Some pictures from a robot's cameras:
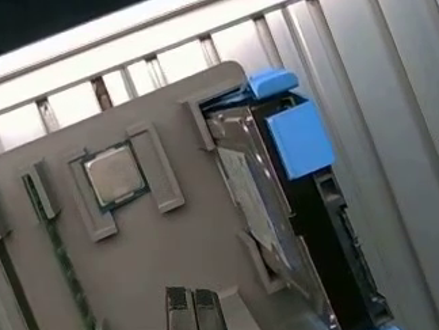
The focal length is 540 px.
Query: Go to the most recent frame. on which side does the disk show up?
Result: right
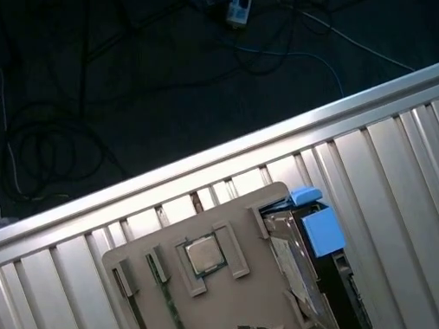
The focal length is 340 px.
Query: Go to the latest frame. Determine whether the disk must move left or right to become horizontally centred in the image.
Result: left
